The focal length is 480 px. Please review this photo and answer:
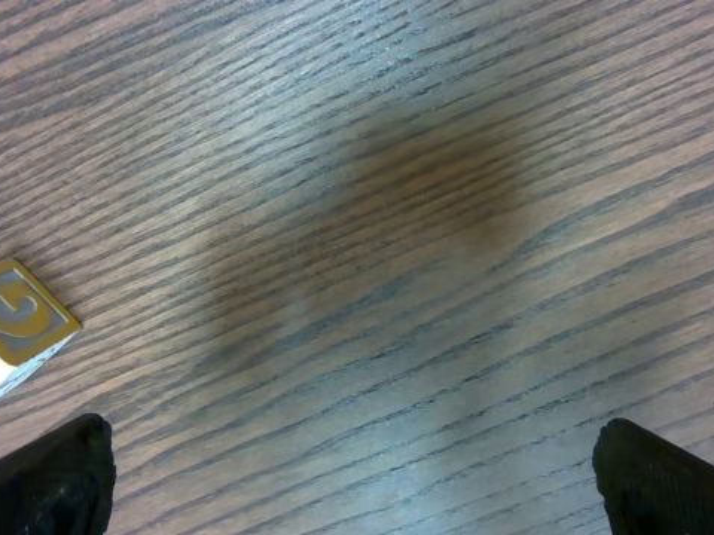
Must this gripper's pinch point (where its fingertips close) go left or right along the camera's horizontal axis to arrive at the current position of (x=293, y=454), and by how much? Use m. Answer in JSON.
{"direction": "left", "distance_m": 0.022}

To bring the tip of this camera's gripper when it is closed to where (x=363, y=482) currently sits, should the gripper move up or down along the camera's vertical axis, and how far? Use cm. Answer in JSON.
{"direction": "down", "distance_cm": 3.7}

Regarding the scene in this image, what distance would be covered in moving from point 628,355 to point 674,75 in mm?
78

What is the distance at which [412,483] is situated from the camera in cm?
15.8

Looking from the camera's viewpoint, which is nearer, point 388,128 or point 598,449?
point 598,449

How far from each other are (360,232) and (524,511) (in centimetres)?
10.7

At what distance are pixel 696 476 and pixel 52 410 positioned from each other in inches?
7.03

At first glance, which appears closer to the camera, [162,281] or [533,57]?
[533,57]

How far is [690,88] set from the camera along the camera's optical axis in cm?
12.1

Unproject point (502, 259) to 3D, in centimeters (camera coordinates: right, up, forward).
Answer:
(4.1, 0.2, 13.6)

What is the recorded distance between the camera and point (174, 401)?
15.7 centimetres

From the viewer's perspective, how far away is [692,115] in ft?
0.40

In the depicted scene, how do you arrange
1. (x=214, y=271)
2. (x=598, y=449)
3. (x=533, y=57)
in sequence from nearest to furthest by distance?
(x=598, y=449)
(x=533, y=57)
(x=214, y=271)

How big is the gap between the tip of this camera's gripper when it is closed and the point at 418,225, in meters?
0.06

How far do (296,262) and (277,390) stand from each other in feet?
0.14

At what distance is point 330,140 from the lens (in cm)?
13.2

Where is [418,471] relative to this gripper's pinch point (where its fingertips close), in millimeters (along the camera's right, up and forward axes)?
(19, -32, 61)

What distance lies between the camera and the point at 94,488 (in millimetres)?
89

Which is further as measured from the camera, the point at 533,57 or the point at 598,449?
the point at 533,57

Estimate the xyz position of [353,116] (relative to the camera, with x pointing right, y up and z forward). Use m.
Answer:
(-0.001, 0.041, 0.130)

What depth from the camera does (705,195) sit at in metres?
0.13

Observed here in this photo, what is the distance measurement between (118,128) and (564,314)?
0.453 ft

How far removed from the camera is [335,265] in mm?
141

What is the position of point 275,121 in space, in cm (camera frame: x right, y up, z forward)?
(-2.2, 4.0, 13.2)

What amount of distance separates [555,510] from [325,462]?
7.7 centimetres

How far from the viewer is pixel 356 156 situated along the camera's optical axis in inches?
5.23

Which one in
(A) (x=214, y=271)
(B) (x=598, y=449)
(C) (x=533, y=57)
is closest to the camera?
(B) (x=598, y=449)
